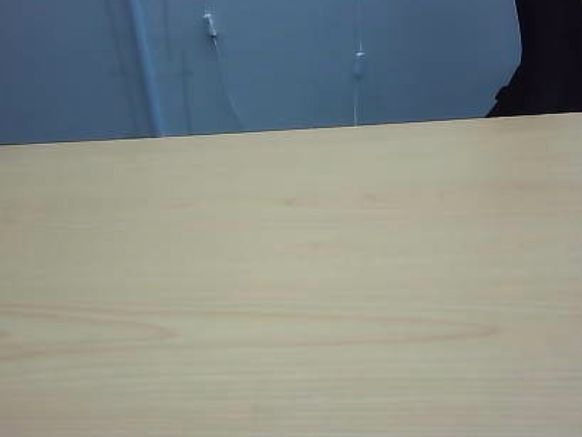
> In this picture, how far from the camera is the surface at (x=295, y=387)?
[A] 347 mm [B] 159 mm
A
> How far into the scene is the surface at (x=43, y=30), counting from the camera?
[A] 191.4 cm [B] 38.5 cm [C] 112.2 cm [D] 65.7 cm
A
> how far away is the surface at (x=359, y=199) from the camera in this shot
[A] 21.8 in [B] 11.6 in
A
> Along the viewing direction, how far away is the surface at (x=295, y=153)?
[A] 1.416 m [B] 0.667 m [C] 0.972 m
B
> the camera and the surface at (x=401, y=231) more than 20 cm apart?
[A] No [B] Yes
B
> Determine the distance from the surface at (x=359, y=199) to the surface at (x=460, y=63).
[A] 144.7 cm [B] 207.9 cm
A
